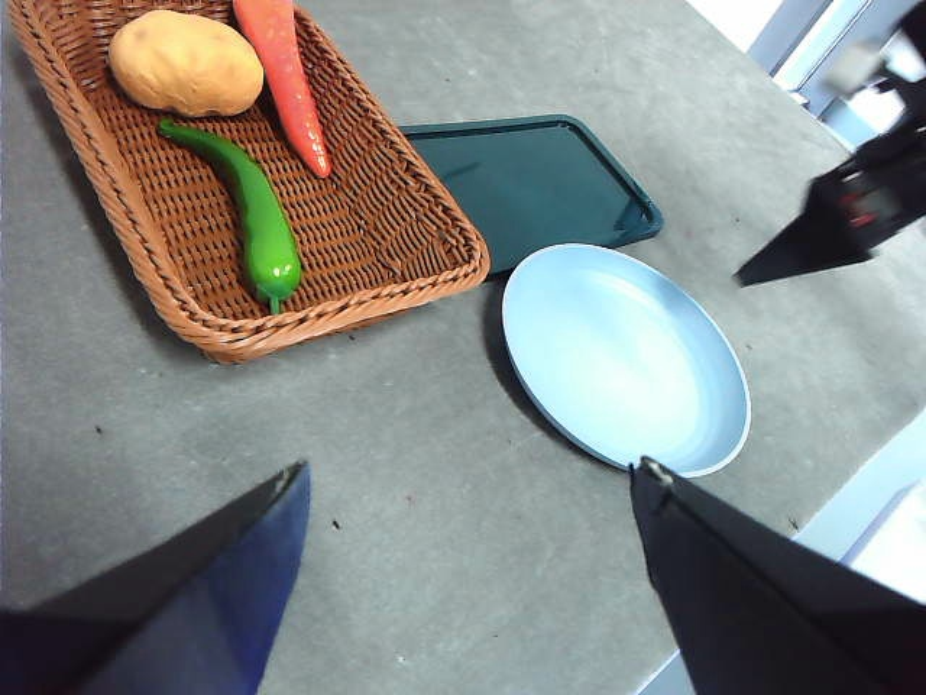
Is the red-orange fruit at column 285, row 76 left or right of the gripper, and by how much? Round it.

13 centimeters to the left

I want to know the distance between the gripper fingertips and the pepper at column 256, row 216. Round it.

~30 centimeters

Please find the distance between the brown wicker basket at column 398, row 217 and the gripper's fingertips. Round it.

~33 centimeters

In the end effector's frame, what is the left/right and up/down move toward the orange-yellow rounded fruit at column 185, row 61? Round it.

18 centimeters to the left, 9 centimeters up

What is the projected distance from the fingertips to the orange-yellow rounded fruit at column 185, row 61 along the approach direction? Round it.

~33 centimeters

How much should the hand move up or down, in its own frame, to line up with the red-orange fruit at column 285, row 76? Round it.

9 centimeters up

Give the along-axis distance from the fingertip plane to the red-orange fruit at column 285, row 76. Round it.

~37 centimeters

